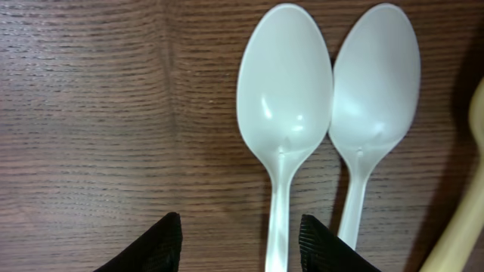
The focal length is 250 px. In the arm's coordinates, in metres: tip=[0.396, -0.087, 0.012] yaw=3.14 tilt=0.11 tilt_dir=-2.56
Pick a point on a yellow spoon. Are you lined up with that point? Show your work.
Yellow spoon: pixel (448, 258)
Spot straight below the gripper: (235, 191)
Offset right in the image ≈ 0.108 m
Offset up in the image ≈ -0.037 m
Image right, in the arm's axes = (cos(yaw), sin(yaw)) = (cos(3.14), sin(3.14)) = (-1.000, 0.002)
Image up, in the arm's axes = (-sin(yaw), cos(yaw)) = (-0.002, -1.000)
Move = offset right * image right + offset up * image up = 0.108 * (-1.000, 0.002) + (-0.037) * (-0.002, -1.000) = (-0.108, 0.037) m
Goal = tip + move = (0.396, -0.087) + (-0.108, 0.037) = (0.288, -0.050) m
Length of the move = sqrt((-0.108)^2 + 0.037^2) = 0.114 m
Lined up (within 0.02 m)? 0.114 >= 0.02, so no
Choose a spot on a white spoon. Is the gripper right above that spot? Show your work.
White spoon: pixel (284, 85)
Spot straight below the gripper: (235, 191)
Offset right in the image ≈ 0.019 m
Offset up in the image ≈ 0.051 m
Image right, in the arm's axes = (cos(yaw), sin(yaw)) = (cos(3.14), sin(3.14)) = (-1.000, 0.002)
Image up, in the arm's axes = (-sin(yaw), cos(yaw)) = (-0.002, -1.000)
Move = offset right * image right + offset up * image up = 0.019 * (-1.000, 0.002) + 0.051 * (-0.002, -1.000) = (-0.019, -0.051) m
Goal = tip + move = (0.396, -0.087) + (-0.019, -0.051) = (0.377, -0.138) m
Length of the move = sqrt((-0.019)^2 + (-0.051)^2) = 0.054 m
Lined up (within 0.02 m)? 0.054 >= 0.02, so no
